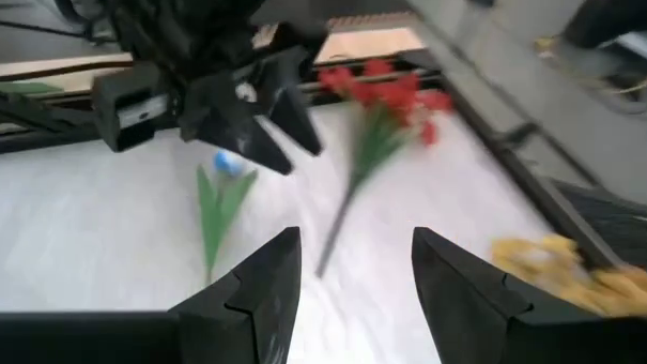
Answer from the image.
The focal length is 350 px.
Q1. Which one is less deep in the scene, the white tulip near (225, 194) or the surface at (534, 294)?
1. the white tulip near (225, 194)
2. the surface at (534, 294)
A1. 2

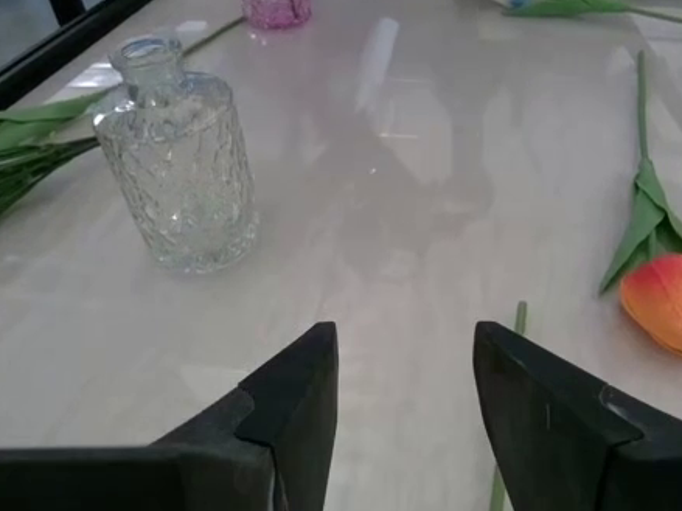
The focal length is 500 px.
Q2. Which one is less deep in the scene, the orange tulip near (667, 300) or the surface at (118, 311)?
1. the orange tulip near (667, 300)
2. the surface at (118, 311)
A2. 1

